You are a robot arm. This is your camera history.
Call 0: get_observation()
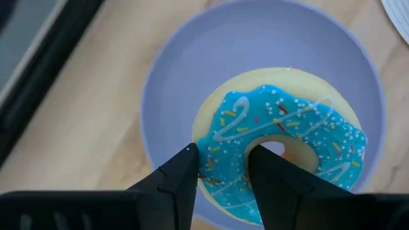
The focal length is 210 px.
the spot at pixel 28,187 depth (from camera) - 21 cm
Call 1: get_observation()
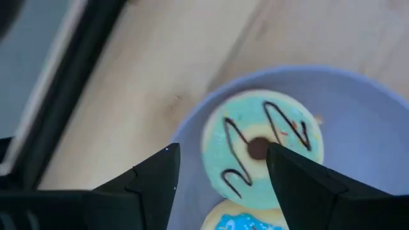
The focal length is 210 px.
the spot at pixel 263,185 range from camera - 13 cm
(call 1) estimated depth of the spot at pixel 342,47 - 15 cm
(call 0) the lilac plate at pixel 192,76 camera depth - 19 cm
